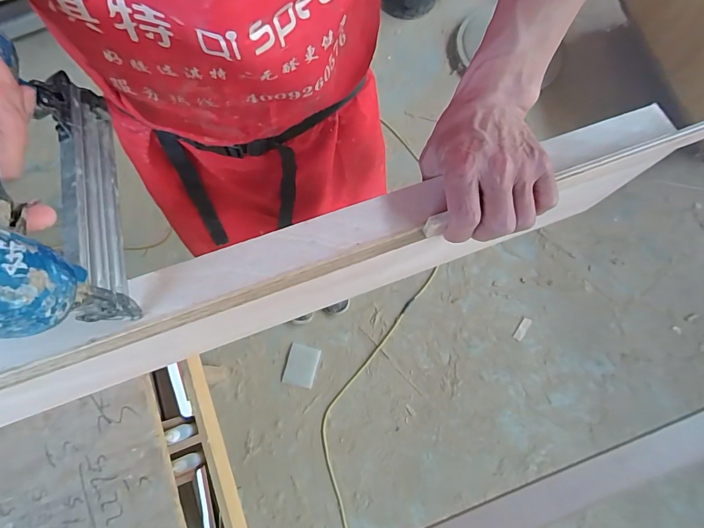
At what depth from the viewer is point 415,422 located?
112.4 centimetres

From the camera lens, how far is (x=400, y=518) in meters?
1.044

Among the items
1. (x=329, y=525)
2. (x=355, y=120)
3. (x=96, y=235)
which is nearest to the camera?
(x=96, y=235)

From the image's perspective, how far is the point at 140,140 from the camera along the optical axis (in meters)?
0.450

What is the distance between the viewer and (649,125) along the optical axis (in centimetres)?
35.0

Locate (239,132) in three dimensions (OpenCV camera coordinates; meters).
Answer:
(-0.114, -0.133, 0.381)

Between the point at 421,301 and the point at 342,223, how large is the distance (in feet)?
3.056

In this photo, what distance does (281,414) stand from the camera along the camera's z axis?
3.702ft

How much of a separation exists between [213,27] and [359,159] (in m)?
0.334

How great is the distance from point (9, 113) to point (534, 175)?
35.3cm

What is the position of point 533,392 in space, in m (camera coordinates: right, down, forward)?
(0.554, 0.392, 1.145)

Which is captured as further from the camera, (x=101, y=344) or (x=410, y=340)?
(x=410, y=340)

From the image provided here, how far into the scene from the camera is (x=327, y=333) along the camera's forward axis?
1186 millimetres

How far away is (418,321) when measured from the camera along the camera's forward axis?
3.911 feet

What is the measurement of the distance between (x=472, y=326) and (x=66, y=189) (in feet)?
3.663

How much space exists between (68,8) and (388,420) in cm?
111.8

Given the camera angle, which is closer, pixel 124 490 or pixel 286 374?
pixel 124 490

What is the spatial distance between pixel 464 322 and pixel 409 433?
0.380m

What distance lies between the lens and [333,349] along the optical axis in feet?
3.863

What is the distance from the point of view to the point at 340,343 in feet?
3.877

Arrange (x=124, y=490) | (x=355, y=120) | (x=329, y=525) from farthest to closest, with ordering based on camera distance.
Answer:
(x=329, y=525) > (x=355, y=120) > (x=124, y=490)

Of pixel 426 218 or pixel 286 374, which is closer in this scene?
pixel 426 218

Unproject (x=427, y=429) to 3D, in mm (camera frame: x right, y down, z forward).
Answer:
(226, 494, 1116)
